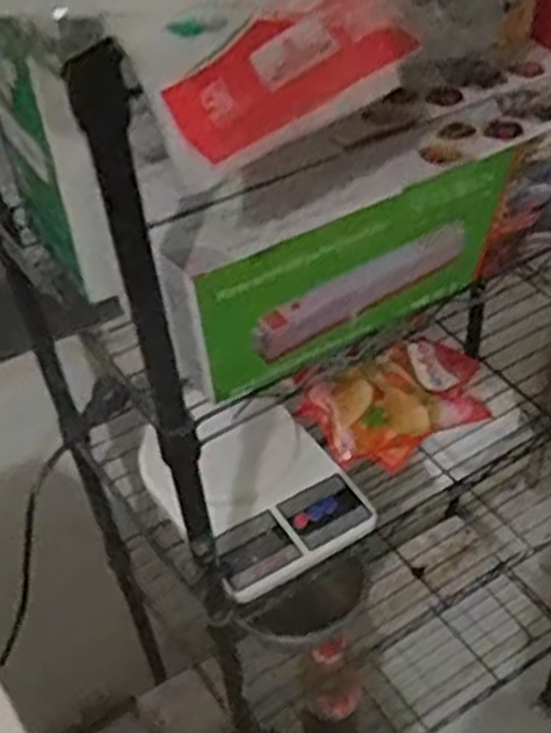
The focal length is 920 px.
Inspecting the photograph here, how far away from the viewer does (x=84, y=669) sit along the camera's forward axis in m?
1.21

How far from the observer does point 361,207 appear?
61.3cm

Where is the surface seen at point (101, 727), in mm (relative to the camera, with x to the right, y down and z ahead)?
(-235, 483, 1208)

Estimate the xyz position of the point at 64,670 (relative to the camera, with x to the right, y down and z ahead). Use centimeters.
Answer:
(-27.8, 40.0, 120.1)

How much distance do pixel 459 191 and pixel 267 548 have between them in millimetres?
335

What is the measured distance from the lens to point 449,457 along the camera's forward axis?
1.10 metres

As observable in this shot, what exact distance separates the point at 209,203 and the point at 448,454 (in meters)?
0.59

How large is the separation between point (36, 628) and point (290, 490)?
21.78 inches

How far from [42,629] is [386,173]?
2.721ft

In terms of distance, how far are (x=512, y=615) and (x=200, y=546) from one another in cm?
97.6

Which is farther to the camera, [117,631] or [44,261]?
[117,631]

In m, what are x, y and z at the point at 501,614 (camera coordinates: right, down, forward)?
(0.379, 0.414, 1.482)

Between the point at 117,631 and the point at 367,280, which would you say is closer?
the point at 367,280

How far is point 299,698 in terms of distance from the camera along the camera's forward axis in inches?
45.79

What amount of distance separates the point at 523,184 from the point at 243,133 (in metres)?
0.28

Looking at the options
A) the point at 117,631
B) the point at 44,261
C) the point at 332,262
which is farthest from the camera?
the point at 117,631

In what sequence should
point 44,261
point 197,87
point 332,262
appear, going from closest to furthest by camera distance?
point 197,87, point 332,262, point 44,261

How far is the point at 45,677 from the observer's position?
119.0cm

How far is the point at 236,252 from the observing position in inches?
23.00

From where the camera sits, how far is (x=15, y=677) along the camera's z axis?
117.9cm

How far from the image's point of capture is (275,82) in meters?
0.47

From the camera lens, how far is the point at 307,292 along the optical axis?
0.62 meters

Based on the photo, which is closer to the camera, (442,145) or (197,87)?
(197,87)
